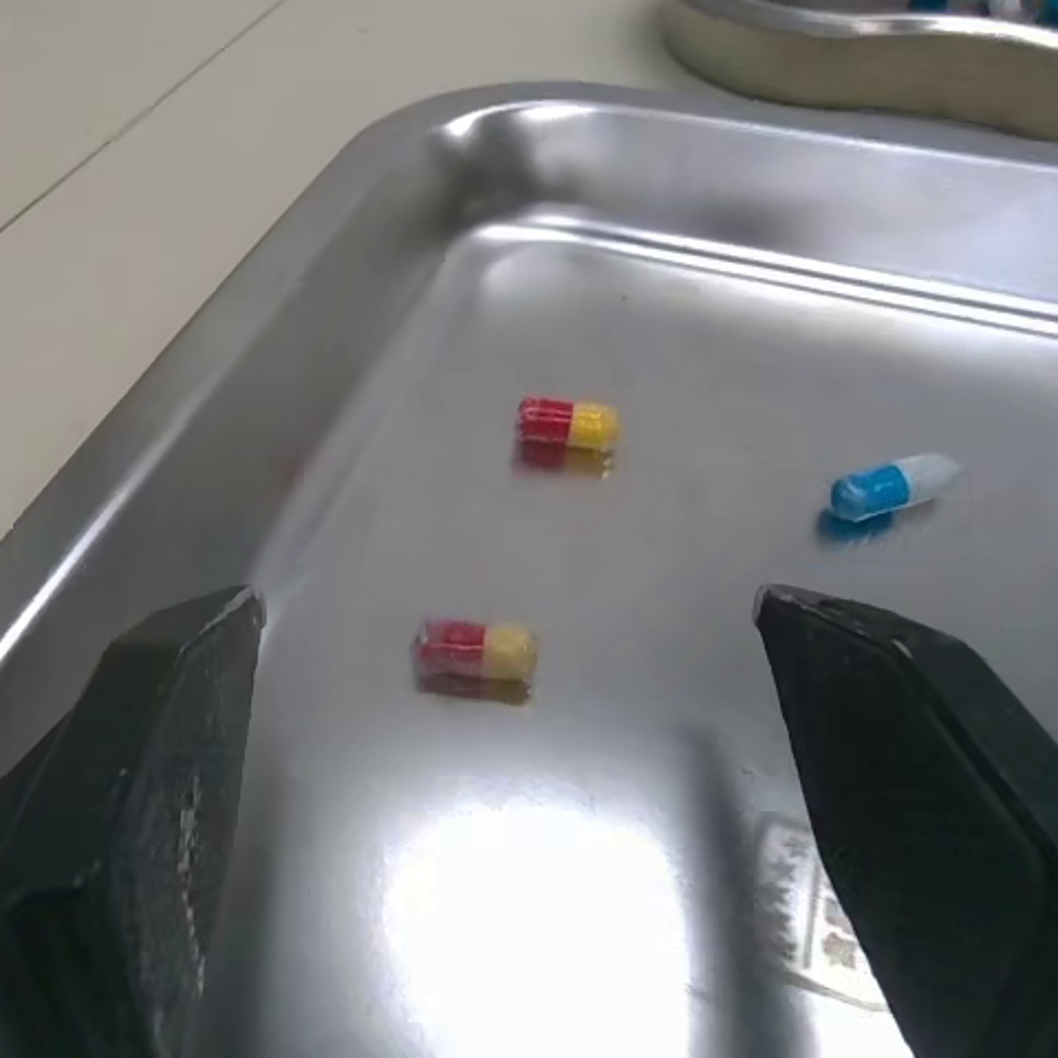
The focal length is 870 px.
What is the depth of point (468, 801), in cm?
11.3
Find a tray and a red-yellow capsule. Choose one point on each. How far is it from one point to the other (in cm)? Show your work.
Tray: pixel (571, 871), depth ≈ 10.7 cm
Red-yellow capsule: pixel (452, 649), depth ≈ 11.8 cm
Difference in the image plane ≈ 3.0 cm
Depth difference = 11.8 - 10.7 = 1.1 cm
Straight-line distance = √(difference in the image plane² + depth difference²) = √(3.0² + 1.1²) = 3.2 cm
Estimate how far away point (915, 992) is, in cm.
7.1
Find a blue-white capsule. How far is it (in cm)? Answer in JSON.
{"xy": [904, 483], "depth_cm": 13.6}
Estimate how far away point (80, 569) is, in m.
0.11
